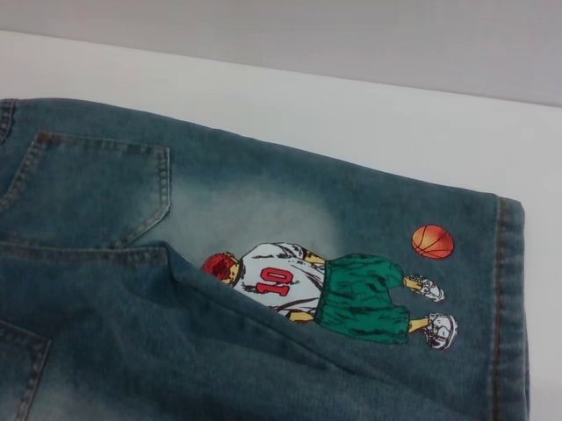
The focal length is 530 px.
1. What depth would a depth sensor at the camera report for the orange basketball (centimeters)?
About 35.3 centimeters
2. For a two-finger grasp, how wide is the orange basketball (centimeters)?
About 2.7 centimeters
